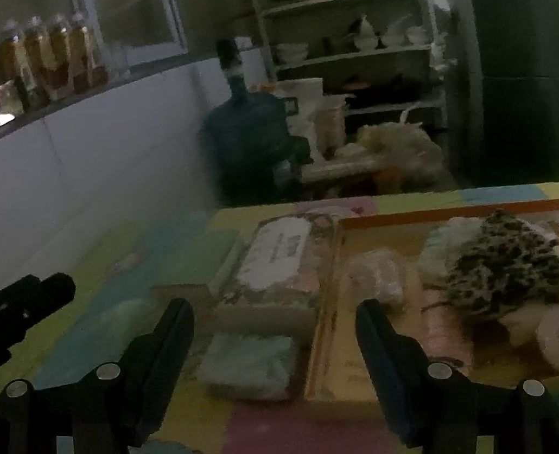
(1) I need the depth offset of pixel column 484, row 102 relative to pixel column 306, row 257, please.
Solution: The additional distance from the camera to pixel column 484, row 102, beyond pixel column 306, row 257, is 46.3 in.
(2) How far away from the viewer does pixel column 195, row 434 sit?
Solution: The distance between the camera and pixel column 195, row 434 comes out to 8.6 in.
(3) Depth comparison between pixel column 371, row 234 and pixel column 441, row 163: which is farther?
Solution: Of pixel column 371, row 234 and pixel column 441, row 163, the one with the larger depth is pixel column 441, row 163.
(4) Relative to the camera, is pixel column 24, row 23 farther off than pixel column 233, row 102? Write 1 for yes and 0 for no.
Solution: 0
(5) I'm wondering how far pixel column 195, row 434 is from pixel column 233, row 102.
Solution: The segment joining pixel column 233, row 102 and pixel column 195, row 434 has a length of 38.2 in.
